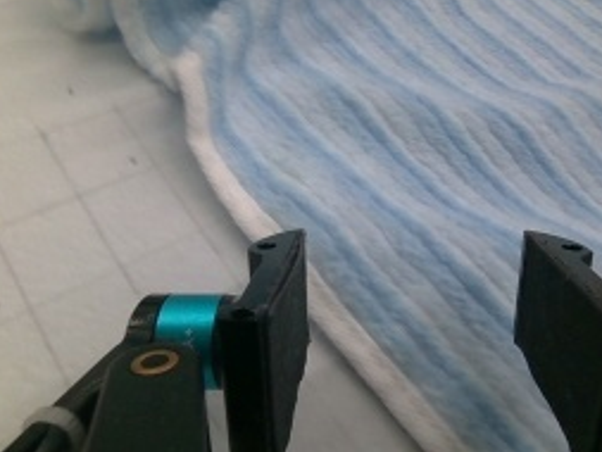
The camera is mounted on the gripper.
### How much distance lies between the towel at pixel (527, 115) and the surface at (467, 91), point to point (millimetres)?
21 mm.

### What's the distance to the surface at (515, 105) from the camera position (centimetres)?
16.7 cm.

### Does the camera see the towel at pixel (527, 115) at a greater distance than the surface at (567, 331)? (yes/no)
Yes.

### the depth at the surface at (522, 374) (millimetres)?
116 mm.

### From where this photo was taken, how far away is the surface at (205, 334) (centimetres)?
7.5 cm.

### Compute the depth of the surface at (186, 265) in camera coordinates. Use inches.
4.9 in.

